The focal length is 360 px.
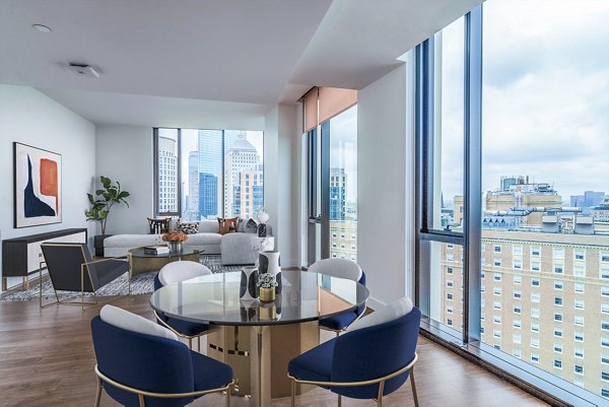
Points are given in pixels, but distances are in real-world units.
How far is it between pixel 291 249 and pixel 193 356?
5.11 meters

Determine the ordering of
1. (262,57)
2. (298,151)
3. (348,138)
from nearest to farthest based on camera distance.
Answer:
(262,57) < (348,138) < (298,151)

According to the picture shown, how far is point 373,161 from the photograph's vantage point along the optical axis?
13.4 ft

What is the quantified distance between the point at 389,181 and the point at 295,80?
1.53 m

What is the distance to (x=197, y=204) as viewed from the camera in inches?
362

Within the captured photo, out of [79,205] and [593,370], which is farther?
[79,205]

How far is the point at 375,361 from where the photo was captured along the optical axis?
4.73ft

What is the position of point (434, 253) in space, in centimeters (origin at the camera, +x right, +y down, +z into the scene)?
(126, 48, 345)

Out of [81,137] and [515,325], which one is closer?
[515,325]

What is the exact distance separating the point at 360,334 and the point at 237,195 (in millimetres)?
8032

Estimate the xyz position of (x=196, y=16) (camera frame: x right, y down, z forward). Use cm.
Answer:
(-72, -124, 237)

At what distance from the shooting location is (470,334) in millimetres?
2949

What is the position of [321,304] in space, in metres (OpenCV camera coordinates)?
(0.09, 0.53, 1.87)

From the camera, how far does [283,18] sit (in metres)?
2.39

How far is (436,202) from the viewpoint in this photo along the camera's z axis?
11.3 ft

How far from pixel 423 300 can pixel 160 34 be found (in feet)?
10.9

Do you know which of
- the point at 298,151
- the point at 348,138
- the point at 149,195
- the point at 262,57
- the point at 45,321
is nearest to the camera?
the point at 262,57

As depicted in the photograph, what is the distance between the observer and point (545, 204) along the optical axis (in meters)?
2.43

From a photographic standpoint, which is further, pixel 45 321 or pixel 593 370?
pixel 45 321

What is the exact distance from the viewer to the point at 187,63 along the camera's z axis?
10.5ft

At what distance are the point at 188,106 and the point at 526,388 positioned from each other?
21.5ft

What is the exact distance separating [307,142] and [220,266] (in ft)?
9.07

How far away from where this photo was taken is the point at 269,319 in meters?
1.61
